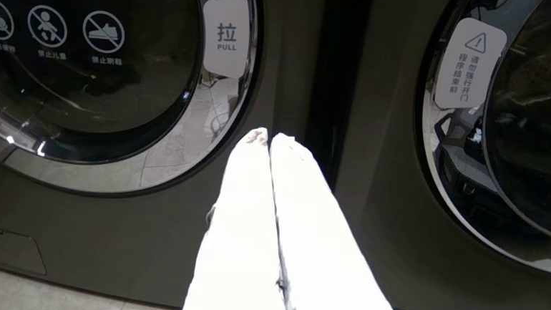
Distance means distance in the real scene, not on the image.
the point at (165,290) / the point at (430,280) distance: 459 mm
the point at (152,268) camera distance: 820 mm
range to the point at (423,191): 627 mm
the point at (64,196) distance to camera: 735 mm
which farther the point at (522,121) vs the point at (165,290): The point at (165,290)
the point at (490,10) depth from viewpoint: 492 mm
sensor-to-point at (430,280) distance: 716 mm
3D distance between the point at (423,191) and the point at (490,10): 232 mm
